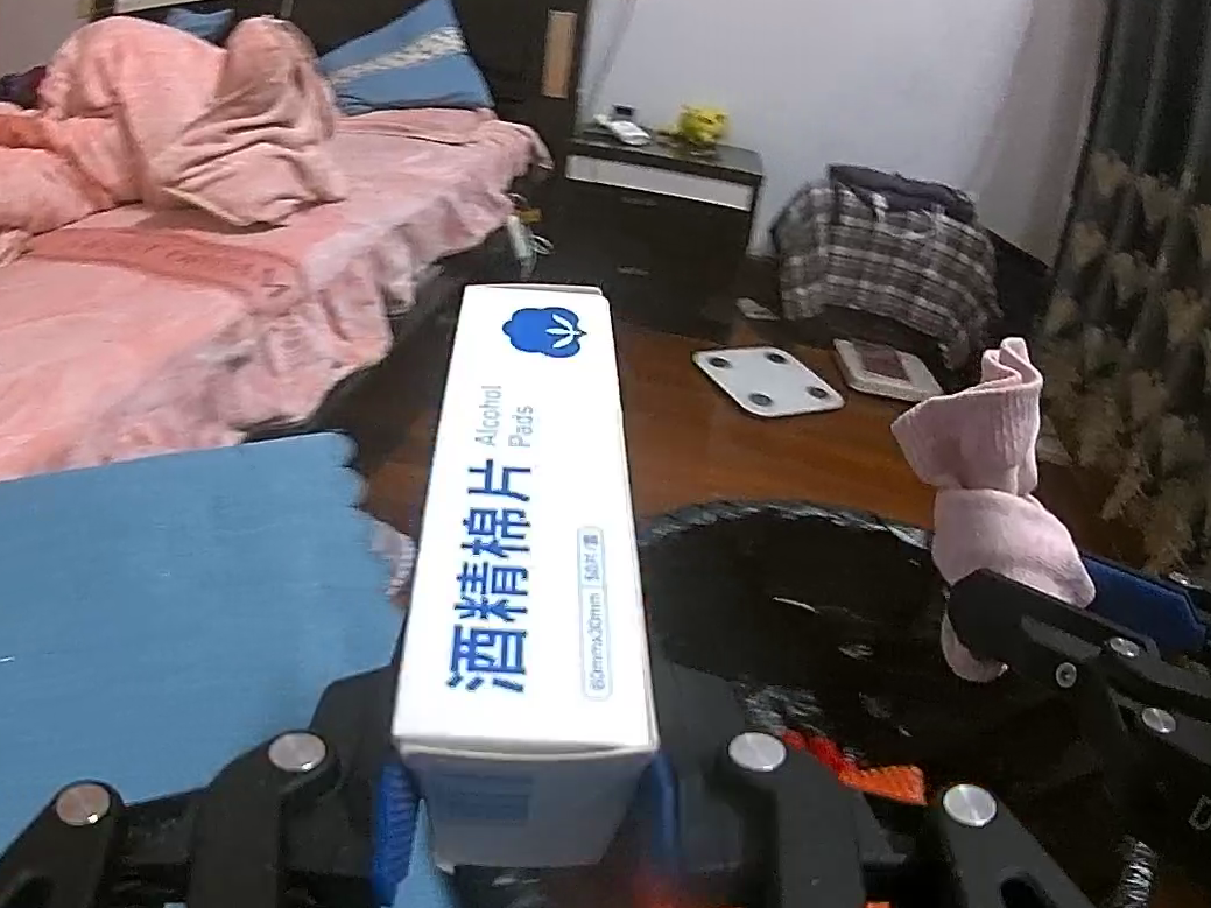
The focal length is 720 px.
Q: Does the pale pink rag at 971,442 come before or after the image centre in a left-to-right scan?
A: after
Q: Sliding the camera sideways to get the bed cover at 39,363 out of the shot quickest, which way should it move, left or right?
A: right
